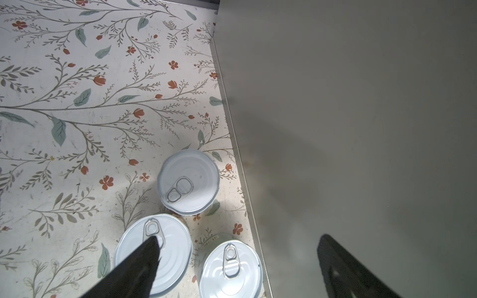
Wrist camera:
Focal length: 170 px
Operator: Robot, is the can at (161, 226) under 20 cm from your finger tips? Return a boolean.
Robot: True
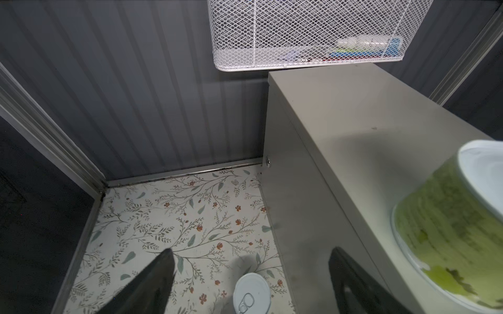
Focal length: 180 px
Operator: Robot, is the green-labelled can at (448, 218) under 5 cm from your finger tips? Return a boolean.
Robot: False
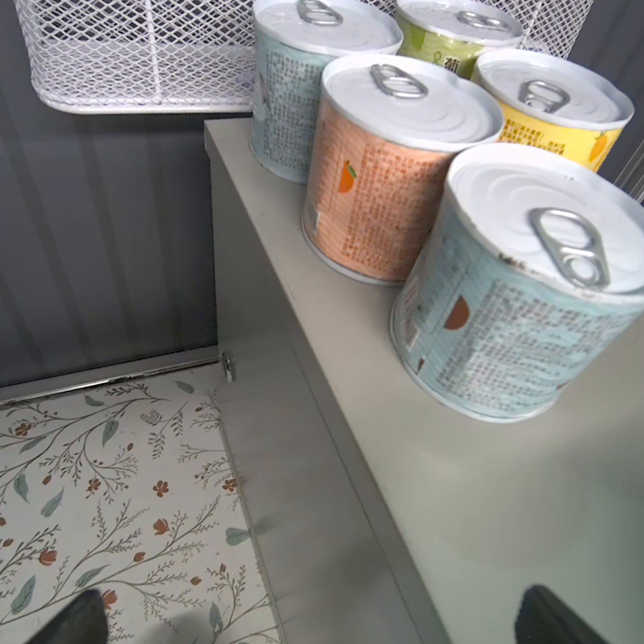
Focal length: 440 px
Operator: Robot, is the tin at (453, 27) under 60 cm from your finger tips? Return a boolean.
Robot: True
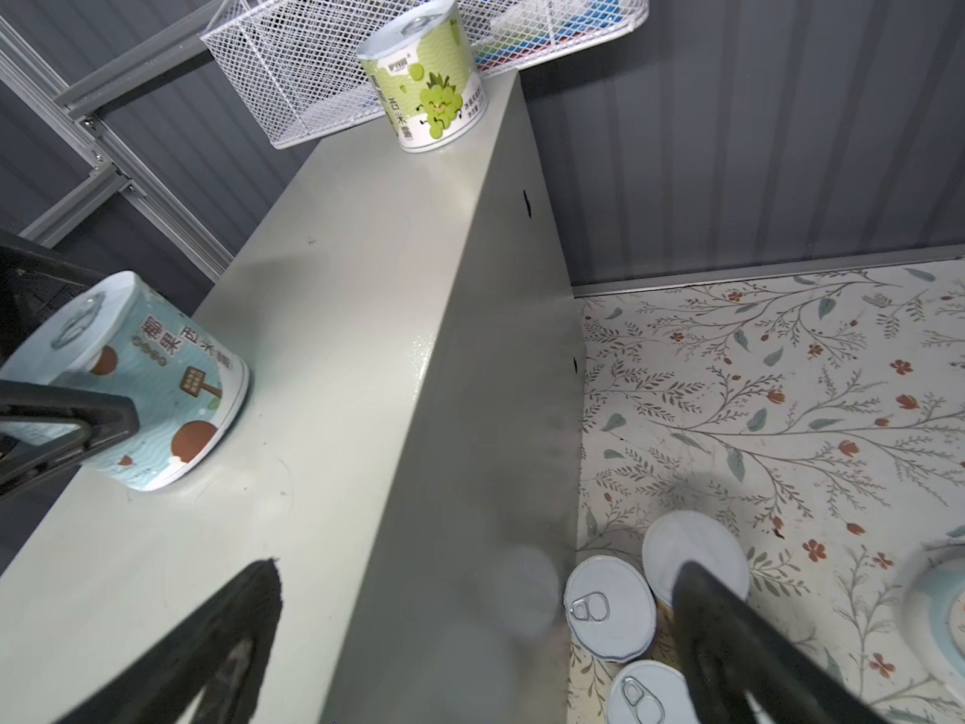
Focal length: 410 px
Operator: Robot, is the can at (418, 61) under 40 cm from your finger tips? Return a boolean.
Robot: True
